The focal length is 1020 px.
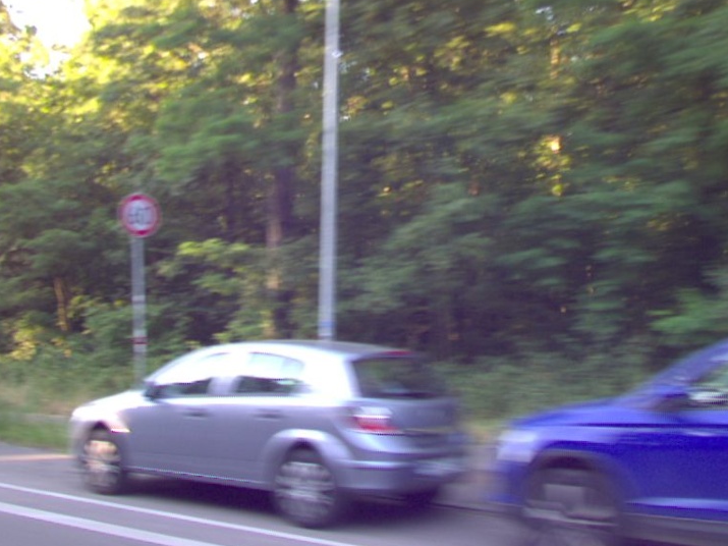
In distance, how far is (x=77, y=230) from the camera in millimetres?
25072

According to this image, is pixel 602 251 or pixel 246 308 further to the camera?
pixel 246 308

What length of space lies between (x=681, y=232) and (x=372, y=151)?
513 centimetres

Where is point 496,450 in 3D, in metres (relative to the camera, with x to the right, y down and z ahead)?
(0.94, 1.23, 7.22)

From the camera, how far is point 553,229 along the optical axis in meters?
16.3

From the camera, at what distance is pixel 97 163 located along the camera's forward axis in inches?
999

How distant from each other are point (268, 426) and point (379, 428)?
37.1 inches

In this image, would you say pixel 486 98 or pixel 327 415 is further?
pixel 486 98

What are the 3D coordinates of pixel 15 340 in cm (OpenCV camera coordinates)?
(-973, 184, 2806)

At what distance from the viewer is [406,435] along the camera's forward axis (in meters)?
7.84

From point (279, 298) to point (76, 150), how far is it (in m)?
6.63

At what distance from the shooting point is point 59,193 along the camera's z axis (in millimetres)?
25163

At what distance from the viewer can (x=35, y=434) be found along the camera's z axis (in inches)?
597

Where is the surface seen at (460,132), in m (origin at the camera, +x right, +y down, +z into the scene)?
(1.56, -2.20, 16.57)

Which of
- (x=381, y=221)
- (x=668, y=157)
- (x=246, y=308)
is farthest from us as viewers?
(x=246, y=308)

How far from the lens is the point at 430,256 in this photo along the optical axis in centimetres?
1577

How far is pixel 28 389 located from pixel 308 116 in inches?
377

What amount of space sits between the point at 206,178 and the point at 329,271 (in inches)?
211

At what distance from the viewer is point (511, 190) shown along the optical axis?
16611mm

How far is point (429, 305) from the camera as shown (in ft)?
62.9

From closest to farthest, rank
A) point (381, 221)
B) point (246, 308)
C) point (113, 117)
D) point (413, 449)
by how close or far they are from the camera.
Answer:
1. point (413, 449)
2. point (381, 221)
3. point (246, 308)
4. point (113, 117)

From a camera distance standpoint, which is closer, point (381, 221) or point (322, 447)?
point (322, 447)

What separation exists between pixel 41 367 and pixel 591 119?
14.6 meters
